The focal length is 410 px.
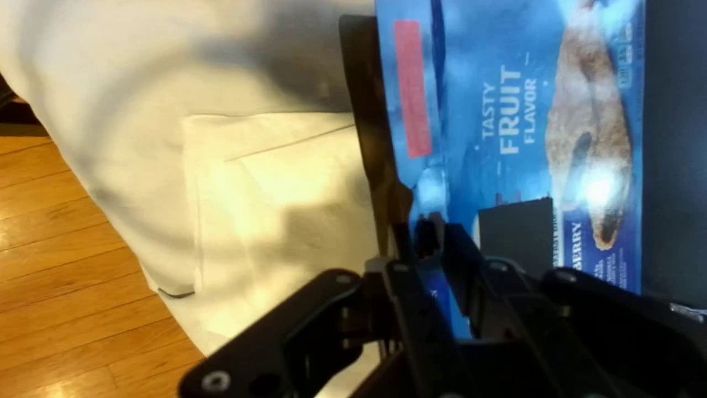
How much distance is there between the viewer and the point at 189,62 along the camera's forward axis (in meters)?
0.182

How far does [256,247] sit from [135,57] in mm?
100

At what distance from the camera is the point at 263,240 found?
7.74 inches

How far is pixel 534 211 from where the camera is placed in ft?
0.637

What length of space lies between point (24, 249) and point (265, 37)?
1003 mm

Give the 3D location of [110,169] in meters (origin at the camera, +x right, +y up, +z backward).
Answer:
(-0.116, 0.015, -0.192)

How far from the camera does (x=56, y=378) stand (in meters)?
0.952

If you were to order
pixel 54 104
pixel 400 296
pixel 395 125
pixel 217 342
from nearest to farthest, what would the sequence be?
1. pixel 400 296
2. pixel 395 125
3. pixel 54 104
4. pixel 217 342

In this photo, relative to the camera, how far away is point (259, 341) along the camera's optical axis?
0.311 feet

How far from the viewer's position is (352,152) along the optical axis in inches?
7.70

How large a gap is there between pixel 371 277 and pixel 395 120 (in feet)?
0.197

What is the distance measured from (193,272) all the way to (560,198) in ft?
0.610

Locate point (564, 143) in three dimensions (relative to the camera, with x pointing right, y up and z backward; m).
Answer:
(0.101, 0.029, -0.198)

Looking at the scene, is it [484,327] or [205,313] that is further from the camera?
[205,313]

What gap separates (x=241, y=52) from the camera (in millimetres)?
186

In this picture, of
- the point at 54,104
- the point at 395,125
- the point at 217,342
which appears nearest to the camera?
the point at 395,125

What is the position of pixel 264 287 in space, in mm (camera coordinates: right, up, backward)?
(-45, -42, -201)

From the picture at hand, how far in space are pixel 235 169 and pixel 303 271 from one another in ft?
0.195

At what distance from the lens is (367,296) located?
122 millimetres

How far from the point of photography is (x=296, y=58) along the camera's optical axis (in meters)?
0.192

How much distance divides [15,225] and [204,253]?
0.956 m

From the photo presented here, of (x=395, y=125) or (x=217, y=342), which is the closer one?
(x=395, y=125)
